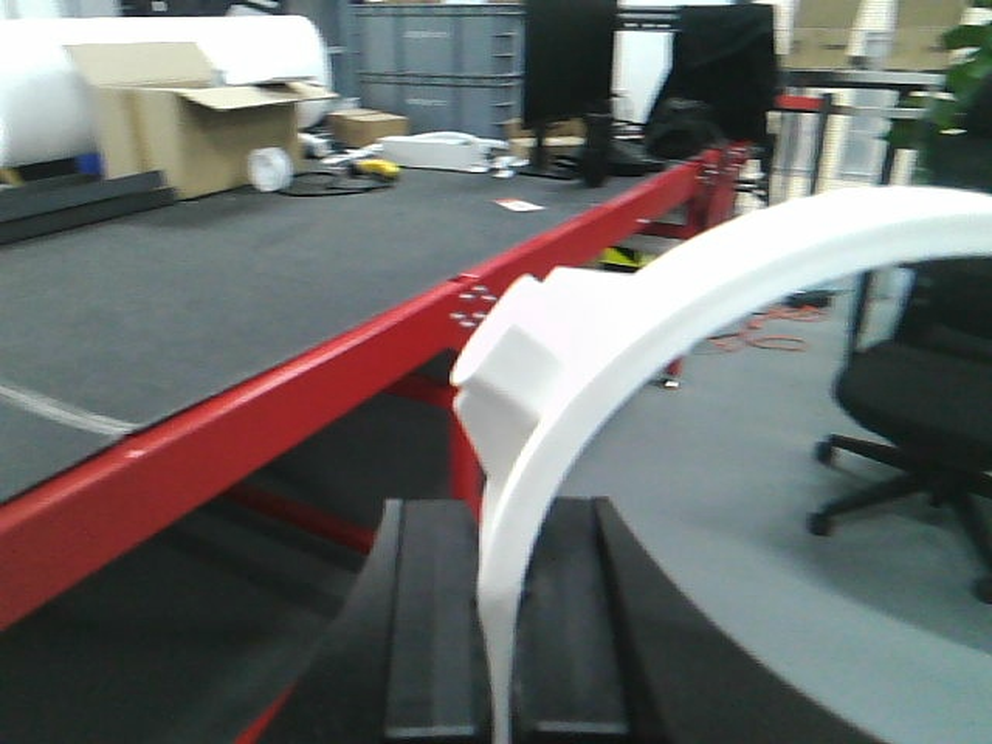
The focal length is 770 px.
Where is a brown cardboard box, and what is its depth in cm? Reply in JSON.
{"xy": [357, 127], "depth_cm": 235.9}
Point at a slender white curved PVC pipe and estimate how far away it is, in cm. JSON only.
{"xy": [569, 341], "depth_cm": 10.4}
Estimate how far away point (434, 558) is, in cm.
9.7
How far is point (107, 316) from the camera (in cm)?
113.2
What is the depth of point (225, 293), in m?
1.229
